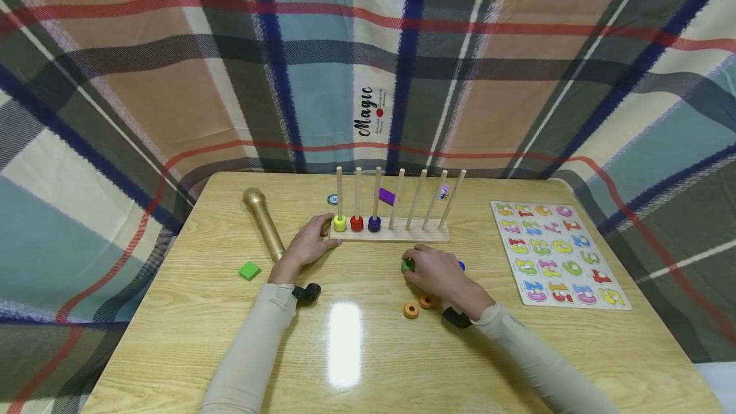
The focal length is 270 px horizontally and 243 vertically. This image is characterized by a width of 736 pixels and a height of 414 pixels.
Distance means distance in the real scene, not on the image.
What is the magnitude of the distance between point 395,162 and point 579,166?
0.470 metres

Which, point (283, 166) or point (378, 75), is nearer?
point (378, 75)

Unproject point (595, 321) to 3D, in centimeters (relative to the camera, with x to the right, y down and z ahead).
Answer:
(41.8, 24.0, 51.9)

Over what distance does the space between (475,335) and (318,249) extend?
341 millimetres

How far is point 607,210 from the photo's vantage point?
63.7cm

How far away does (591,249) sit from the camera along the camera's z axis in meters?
0.618

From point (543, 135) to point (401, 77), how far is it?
1.246ft

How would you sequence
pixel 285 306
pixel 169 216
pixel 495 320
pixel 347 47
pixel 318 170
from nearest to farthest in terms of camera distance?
pixel 495 320
pixel 285 306
pixel 347 47
pixel 169 216
pixel 318 170

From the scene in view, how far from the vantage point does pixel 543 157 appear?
0.699 m

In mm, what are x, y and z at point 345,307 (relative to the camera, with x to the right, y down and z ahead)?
(-58, 211, 520)

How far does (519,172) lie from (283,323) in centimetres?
71.0

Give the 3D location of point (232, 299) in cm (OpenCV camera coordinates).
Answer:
(-26.8, 19.2, 51.2)

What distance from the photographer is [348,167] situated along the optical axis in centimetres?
75.1

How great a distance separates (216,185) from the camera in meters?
0.700

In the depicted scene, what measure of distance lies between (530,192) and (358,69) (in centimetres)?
56.1

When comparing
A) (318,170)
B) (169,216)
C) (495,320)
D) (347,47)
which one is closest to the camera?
(495,320)

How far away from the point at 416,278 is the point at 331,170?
0.418 metres

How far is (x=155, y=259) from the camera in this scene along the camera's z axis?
21.44 inches

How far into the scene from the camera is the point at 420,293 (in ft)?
1.749

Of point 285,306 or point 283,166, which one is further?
point 283,166

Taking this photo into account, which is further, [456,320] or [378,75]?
[378,75]

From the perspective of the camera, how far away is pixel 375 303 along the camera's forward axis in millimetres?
530

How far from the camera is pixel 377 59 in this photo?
1.706ft
